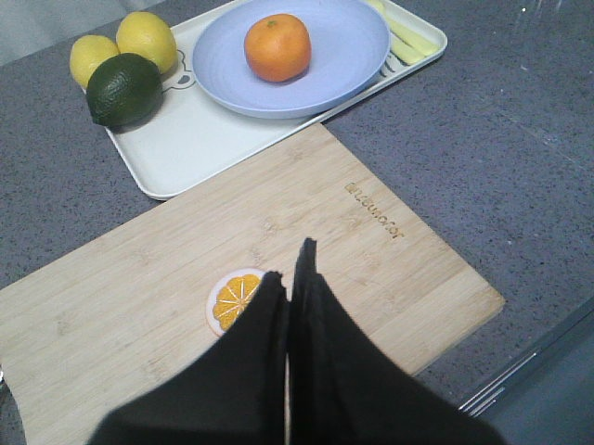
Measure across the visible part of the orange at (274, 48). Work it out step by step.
Physical size ≈ 6.8 cm
Edge pixels: (246, 56), (309, 40)
Size in pixels = √((309 - 246)² + (56 - 40)²) = 65 px
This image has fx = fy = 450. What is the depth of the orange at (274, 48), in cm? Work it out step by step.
Depth = focal length · physical size / size in pixels = 450 · 6.8 / 65 = 47.1 cm
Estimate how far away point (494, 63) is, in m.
0.50
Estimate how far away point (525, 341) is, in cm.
32.0
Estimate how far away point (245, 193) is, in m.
0.41
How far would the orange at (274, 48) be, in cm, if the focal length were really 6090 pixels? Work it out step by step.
Depth = focal length · physical size / size in pixels = 6090 · 6.8 / 65 = 637.1 cm
